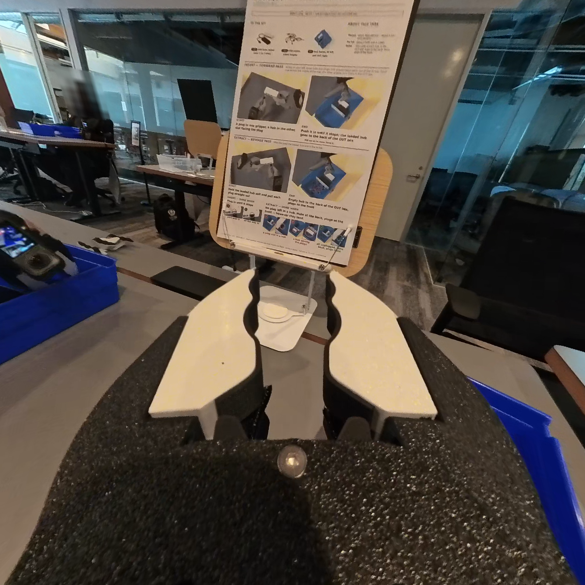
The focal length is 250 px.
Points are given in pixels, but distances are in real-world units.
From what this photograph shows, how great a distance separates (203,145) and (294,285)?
4.247ft

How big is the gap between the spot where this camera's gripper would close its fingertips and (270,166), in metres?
0.404

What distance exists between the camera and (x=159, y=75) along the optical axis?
12.771ft

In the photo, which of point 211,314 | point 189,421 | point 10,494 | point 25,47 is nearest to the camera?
point 189,421

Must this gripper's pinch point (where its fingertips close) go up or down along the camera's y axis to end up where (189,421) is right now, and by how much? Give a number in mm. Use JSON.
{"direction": "down", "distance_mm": 41}

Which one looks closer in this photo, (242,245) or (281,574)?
(281,574)

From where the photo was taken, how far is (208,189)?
1941 mm

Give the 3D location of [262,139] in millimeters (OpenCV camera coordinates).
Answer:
(-58, -290, 466)

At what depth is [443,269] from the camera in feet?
9.091

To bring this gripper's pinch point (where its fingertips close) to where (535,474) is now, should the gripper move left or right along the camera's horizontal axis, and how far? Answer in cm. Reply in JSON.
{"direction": "right", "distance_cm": 27.8}

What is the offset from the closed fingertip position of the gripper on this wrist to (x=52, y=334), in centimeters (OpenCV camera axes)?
(-44.0, 8.8, 30.8)

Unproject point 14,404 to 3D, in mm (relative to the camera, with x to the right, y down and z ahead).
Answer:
(-388, 156, 342)

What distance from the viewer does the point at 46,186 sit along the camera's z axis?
3250mm

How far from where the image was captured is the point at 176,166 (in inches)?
81.36

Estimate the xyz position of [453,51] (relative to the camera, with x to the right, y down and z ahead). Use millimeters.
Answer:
(1725, -2591, 2634)

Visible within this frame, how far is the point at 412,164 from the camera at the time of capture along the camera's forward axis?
3.216 meters

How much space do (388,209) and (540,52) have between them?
2.011 metres

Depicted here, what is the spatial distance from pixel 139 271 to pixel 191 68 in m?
4.588

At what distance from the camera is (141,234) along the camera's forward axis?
106.33 inches

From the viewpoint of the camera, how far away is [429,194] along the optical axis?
3338 mm

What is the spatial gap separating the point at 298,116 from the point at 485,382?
0.623m

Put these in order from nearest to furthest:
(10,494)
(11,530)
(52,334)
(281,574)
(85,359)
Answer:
(281,574) < (11,530) < (10,494) < (85,359) < (52,334)

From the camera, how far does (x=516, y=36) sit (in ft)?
8.326

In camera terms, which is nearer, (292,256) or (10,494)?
(10,494)

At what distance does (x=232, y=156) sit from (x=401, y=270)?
2.642 metres

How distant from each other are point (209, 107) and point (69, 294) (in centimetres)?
177.2

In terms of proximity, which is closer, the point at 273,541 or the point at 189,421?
the point at 273,541
